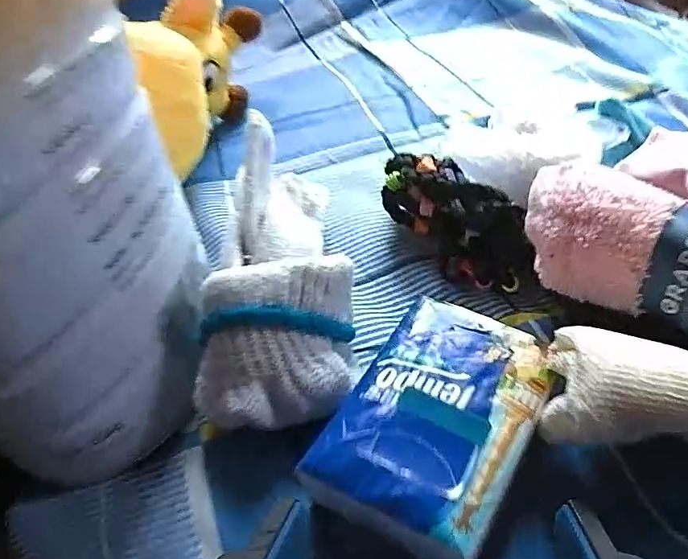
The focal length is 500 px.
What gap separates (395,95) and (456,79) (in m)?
0.049

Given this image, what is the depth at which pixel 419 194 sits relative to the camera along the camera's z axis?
20.8 cm

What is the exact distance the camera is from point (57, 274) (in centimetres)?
11.4

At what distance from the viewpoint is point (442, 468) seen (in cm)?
11.8

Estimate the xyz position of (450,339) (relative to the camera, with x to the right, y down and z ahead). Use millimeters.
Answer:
(32, 18, 146)

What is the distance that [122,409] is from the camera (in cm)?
14.7

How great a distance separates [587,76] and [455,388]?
310 mm

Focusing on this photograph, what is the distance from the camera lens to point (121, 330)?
13.8 centimetres

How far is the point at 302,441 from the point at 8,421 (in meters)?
0.099

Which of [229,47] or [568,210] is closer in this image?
[568,210]

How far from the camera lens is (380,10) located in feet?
1.450

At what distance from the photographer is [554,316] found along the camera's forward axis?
0.177m

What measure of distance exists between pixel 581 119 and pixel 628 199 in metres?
0.093

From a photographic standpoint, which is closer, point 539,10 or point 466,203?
point 466,203

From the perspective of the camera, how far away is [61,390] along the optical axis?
12.8 centimetres

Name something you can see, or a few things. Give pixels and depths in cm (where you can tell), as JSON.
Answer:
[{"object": "yellow plush", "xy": [186, 63], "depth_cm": 22.4}, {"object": "blue tissue pack", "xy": [434, 433], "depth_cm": 12.5}, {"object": "cream roll", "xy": [676, 394], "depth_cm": 9.6}, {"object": "tall tin", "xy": [1, 233]}]

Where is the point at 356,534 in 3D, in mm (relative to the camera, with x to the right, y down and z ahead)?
(2, 74, 132)

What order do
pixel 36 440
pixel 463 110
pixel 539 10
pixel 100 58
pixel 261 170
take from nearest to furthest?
pixel 100 58
pixel 36 440
pixel 261 170
pixel 463 110
pixel 539 10
